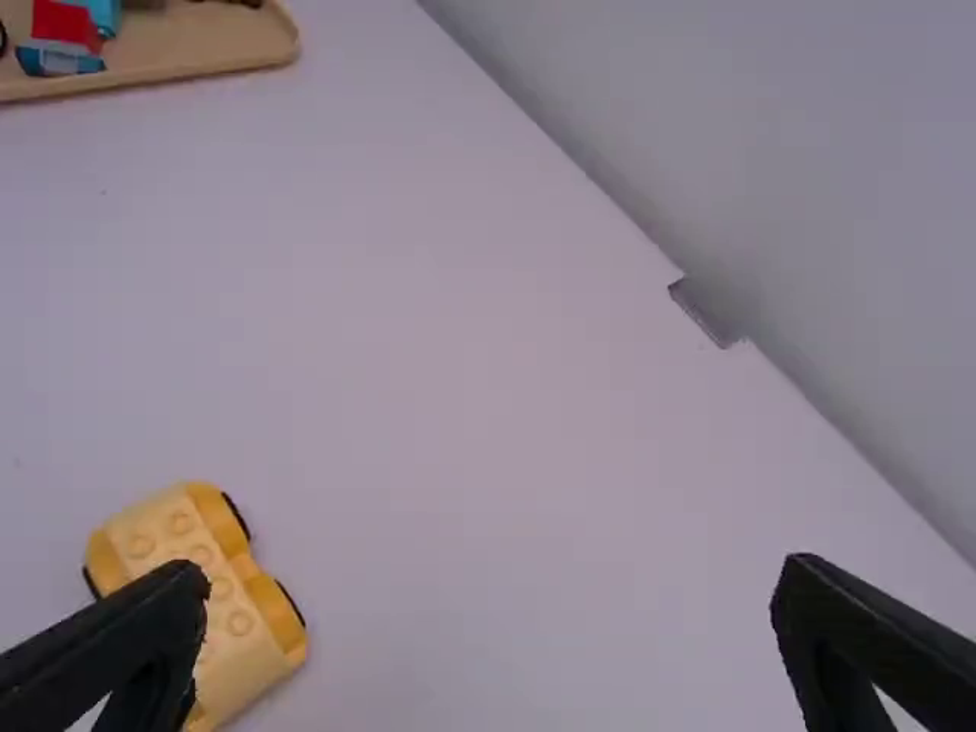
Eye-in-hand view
Is it an upward or downward move in the gripper's image to point at the paler yellow block? -> Down.
Is the paler yellow block left or right of the gripper, and by how much? -> Left 0.09 m.
